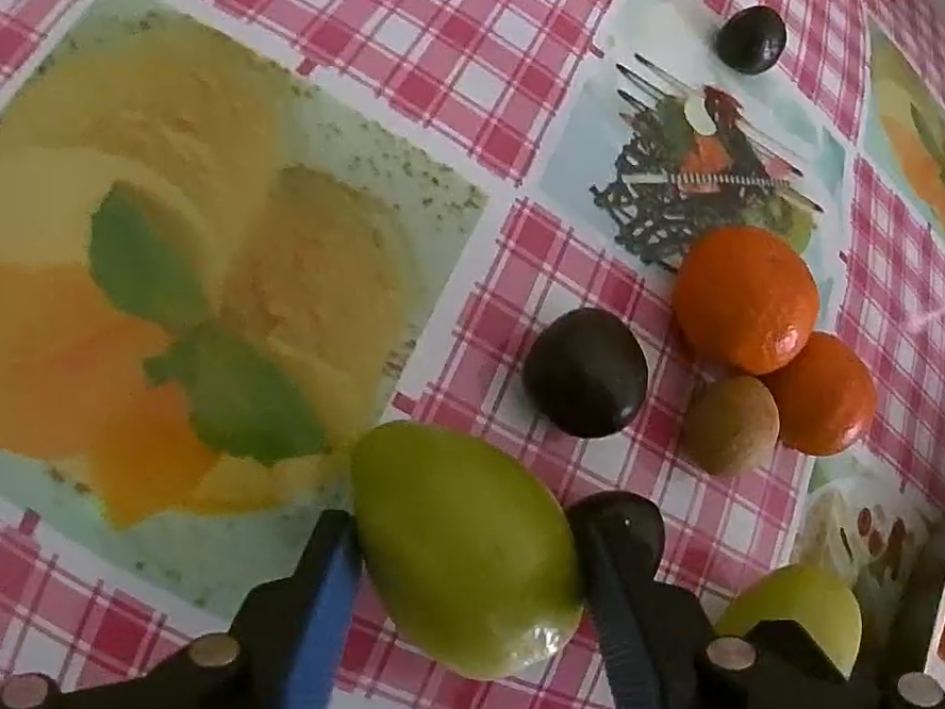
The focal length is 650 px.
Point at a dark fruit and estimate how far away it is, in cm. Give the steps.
Position in the image: (586, 367)
Opposite edges: (544, 329), (633, 418)
Apparent span = √((633 − 544)² + (418 − 329)²) = 126 px
Real span ≈ 2.8 cm
Distance from the camera = focal length × real span / apparent span = 650 × 2.8 / 126 = 14.4 cm
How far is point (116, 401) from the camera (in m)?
0.117
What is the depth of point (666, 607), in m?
0.088
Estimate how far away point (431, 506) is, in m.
0.109
